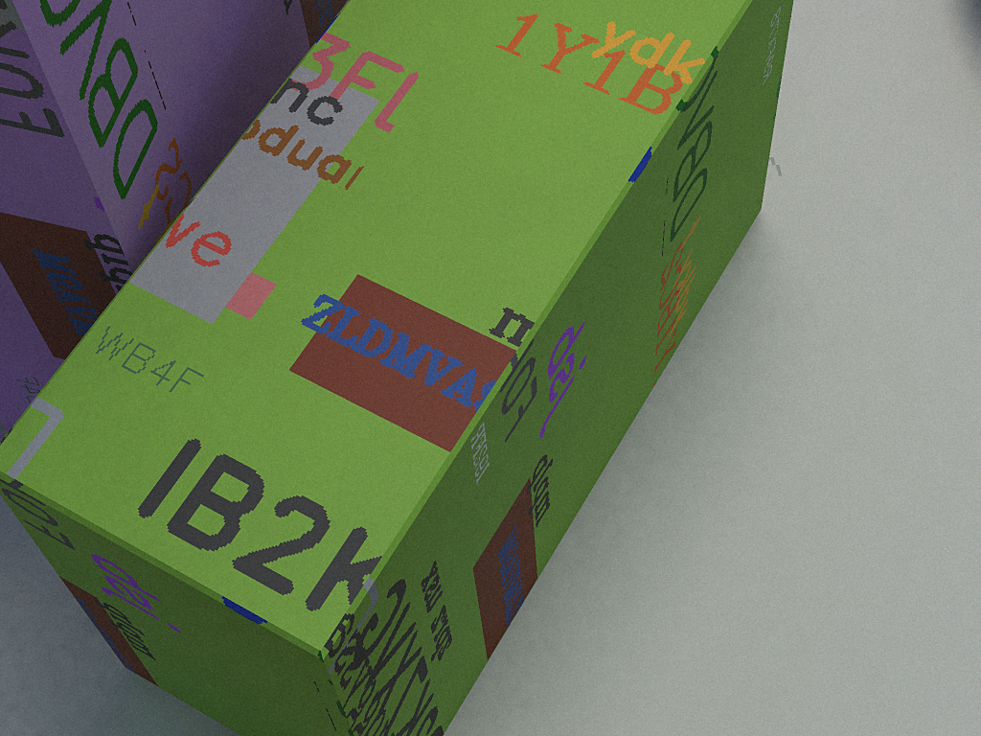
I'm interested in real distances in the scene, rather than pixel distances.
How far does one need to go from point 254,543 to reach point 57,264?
66 millimetres

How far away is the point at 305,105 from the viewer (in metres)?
0.28

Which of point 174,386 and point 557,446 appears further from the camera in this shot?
point 557,446

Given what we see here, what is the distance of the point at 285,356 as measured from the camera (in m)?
0.26

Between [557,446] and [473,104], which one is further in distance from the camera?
[557,446]

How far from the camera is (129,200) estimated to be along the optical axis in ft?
0.88

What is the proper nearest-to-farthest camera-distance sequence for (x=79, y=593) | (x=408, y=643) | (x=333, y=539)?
1. (x=333, y=539)
2. (x=408, y=643)
3. (x=79, y=593)

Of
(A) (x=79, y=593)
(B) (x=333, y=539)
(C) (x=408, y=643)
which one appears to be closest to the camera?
(B) (x=333, y=539)

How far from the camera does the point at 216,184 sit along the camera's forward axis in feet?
0.91

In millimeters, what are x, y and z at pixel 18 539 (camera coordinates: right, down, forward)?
(-97, 35, 349)

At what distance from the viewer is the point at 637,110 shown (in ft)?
0.92

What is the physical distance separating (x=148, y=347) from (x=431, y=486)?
0.05m

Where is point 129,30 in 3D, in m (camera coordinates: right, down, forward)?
(-0.054, -0.050, 0.253)

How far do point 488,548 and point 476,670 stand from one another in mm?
42

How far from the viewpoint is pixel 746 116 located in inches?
12.77

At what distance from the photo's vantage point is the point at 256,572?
243 mm

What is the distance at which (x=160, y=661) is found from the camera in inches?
12.08

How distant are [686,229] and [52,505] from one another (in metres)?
0.13

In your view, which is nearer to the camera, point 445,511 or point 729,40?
point 445,511

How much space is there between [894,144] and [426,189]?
0.500ft

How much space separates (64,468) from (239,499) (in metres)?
0.03

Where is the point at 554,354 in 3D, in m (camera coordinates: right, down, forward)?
(0.010, -0.002, 0.275)

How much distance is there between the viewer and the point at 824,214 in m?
0.38
